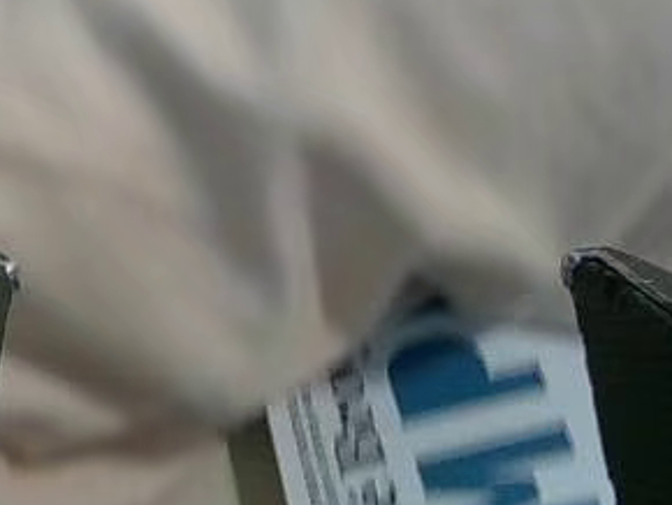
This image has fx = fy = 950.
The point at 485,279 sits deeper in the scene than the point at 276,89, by 3.0 centimeters.
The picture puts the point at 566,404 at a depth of 26.3 centimeters.
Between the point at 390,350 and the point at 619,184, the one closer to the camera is the point at 619,184.
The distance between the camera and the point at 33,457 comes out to 22.3 centimeters.
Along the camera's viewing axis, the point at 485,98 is 19.7 centimeters out.
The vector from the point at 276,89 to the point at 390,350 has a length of 10.8 centimeters.
